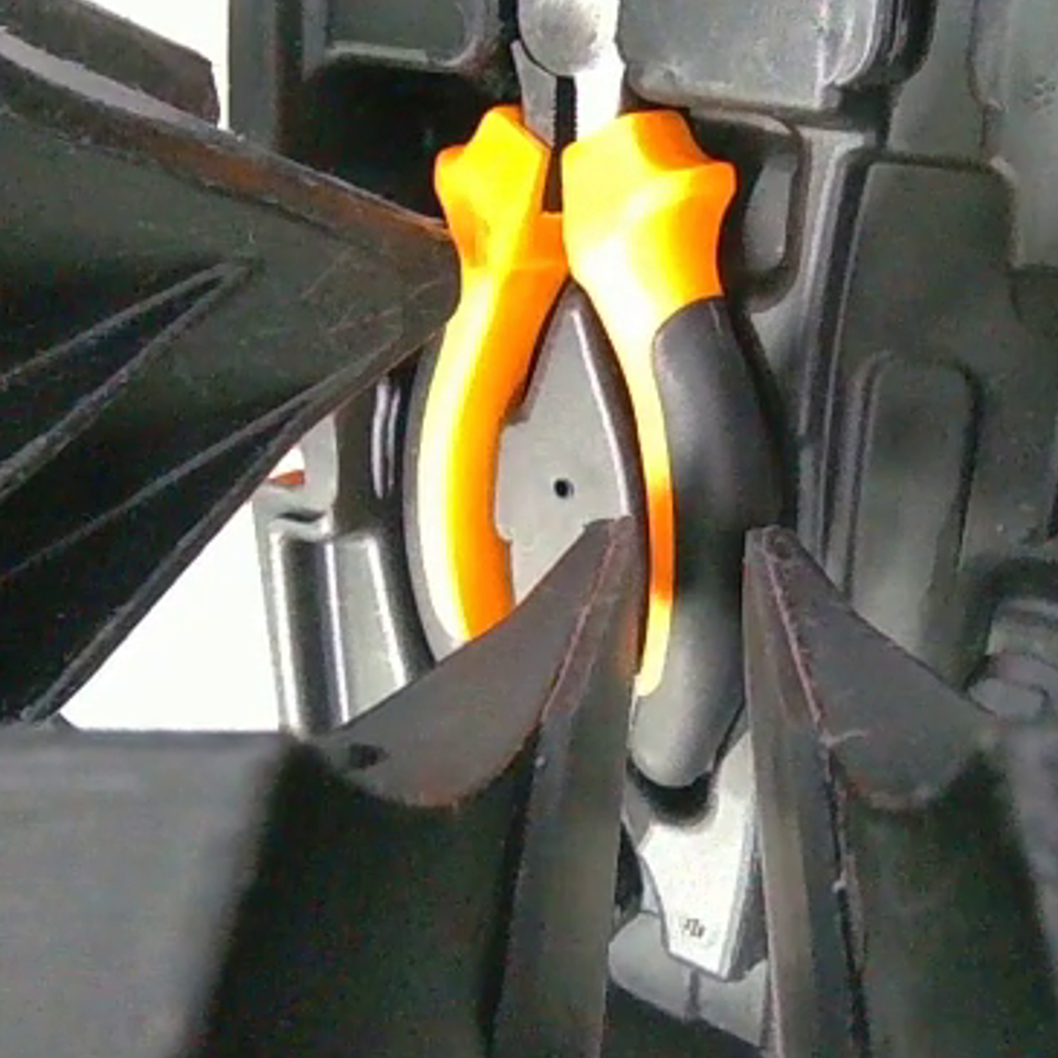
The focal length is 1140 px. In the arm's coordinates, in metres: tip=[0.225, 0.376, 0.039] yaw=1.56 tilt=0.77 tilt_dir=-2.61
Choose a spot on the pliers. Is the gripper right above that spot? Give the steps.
Pliers: at (586, 192)
Where the gripper would land: (686, 546)
Offset right in the image: about -0.012 m
Offset up in the image: about 0.046 m
Image right, in the arm's axes = (cos(yaw), sin(yaw)) = (cos(1.56), sin(1.56)) = (0.011, 1.000)
Image up, in the arm's axes = (-sin(yaw), cos(yaw)) = (-1.000, 0.011)
Move = offset right * image right + offset up * image up = -0.012 * (0.011, 1.000) + 0.046 * (-1.000, 0.011) = (-0.046, -0.011) m
New position = tip + move = (0.225, 0.376) + (-0.046, -0.011) = (0.179, 0.365) m
Distance to move = sqrt((-0.046)^2 + (-0.011)^2) = 0.047 m
Lined up (within 0.02 m)? 0.047 >= 0.02, so no
